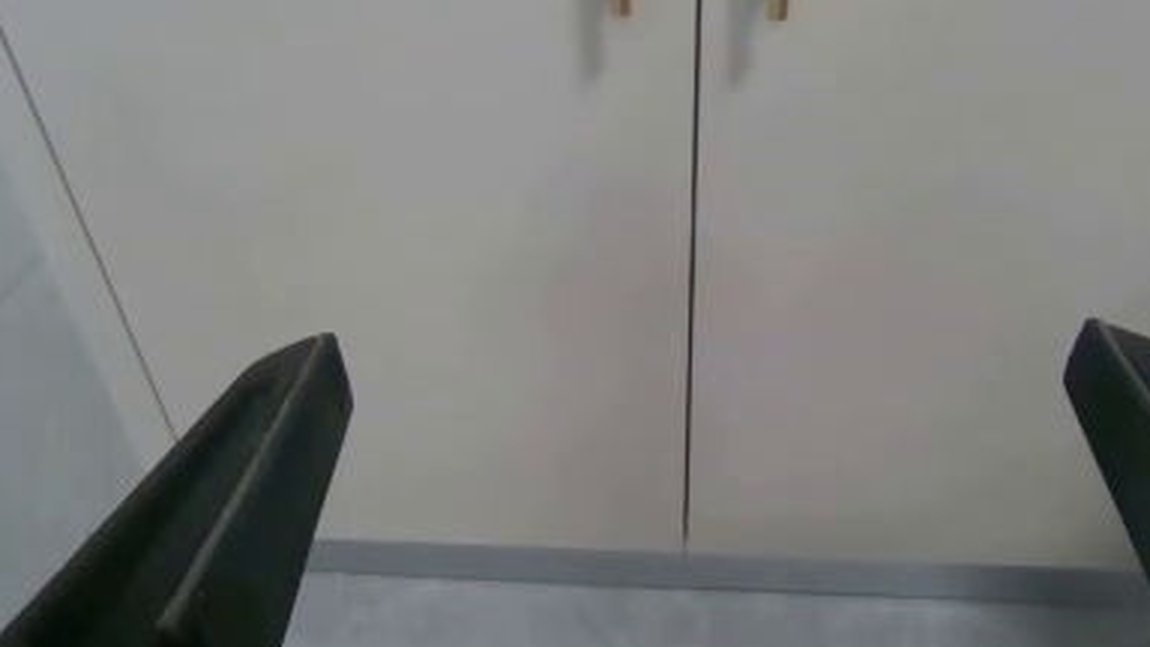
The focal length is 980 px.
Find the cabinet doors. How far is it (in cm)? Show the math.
Location: (675, 184)
Edge pixels: (76, 202), (690, 202)
Size in the image = 690 - 76 = 614 px
Real size ~ 40.3 cm
Depth = focal length * real size / size in the image = 980 * 40.3 / 614 = 64.3 cm
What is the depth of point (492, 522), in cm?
83.1
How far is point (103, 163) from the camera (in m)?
0.617
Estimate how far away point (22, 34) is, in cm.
56.3
